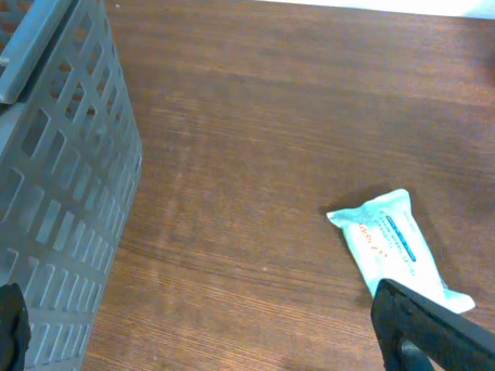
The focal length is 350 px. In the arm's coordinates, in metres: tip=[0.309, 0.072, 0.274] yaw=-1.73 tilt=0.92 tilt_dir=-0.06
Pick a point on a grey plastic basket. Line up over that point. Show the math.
Grey plastic basket: pixel (23, 228)
Where the gripper would land: (234, 336)
Offset right in the image ≈ -0.107 m
Offset up in the image ≈ 0.047 m
Image right, in the arm's axes = (cos(yaw), sin(yaw)) = (cos(-1.73), sin(-1.73)) = (-0.159, -0.987)
Image up, in the arm's axes = (-sin(yaw), cos(yaw)) = (0.987, -0.159)
Move = offset right · image right + offset up · image up = -0.107 · (-0.159, -0.987) + 0.047 · (0.987, -0.159) = (0.063, 0.098) m
Target = tip + move = (0.309, 0.072) + (0.063, 0.098) = (0.372, 0.170) m
Length of the move = √(0.063² + 0.098²) = 0.117 m
Lined up before moving (within 0.02 m)? 0.117 ≥ 0.02, so no
